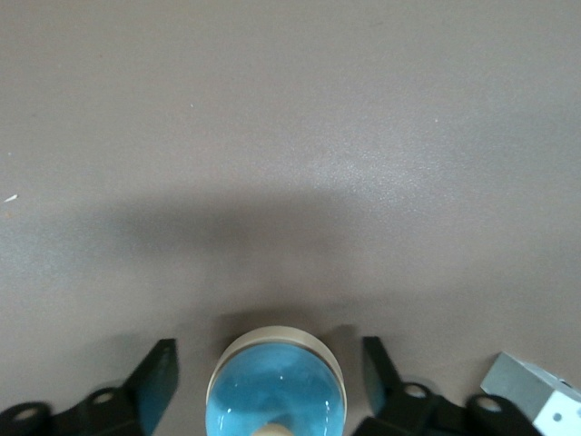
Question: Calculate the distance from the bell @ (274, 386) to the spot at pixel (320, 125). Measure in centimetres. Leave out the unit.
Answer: 11.2

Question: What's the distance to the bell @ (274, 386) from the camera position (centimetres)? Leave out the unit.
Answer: 13.4

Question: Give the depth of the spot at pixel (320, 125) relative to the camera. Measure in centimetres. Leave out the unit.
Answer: 16.2

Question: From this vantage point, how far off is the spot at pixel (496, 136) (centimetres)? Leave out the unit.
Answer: 16.0

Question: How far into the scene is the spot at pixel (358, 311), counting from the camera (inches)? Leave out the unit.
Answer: 6.5

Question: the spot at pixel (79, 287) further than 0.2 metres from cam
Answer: Nope

